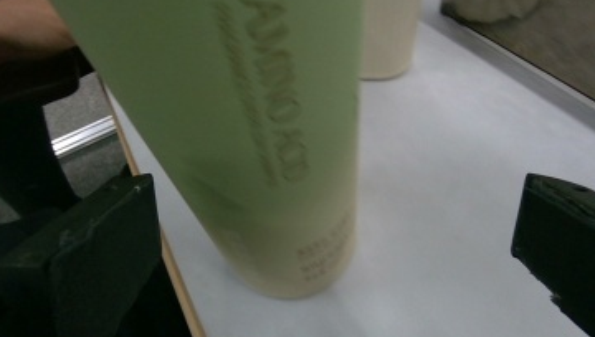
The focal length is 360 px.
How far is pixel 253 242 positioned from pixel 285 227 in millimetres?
17

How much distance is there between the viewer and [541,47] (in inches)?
10.39

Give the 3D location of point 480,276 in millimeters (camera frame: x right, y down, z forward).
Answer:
(99, 59, 193)

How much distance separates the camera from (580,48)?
0.24 m

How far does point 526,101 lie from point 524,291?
0.480 ft

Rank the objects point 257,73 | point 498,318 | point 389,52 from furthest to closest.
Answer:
1. point 389,52
2. point 498,318
3. point 257,73

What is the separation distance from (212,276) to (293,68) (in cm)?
16.0

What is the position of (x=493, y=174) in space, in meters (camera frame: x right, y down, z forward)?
(0.127, 0.004, 0.229)

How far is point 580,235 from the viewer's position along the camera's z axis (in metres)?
0.07

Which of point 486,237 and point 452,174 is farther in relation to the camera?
point 452,174

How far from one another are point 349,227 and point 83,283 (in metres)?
0.13

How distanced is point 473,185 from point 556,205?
0.532 ft

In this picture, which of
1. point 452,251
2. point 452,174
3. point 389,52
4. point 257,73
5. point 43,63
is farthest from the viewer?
point 43,63

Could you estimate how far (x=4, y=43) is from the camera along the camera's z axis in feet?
1.04

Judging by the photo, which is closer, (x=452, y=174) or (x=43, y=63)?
(x=452, y=174)

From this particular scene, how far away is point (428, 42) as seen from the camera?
1.039ft

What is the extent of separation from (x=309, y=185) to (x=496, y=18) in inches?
10.28

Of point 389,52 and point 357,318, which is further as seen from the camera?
point 389,52

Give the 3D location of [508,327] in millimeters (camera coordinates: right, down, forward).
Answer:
(105, 79, 176)

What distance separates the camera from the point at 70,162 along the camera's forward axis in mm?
1162

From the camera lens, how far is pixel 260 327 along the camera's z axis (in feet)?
0.63

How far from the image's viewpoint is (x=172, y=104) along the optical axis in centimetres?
9.0

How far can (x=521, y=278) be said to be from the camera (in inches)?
7.45
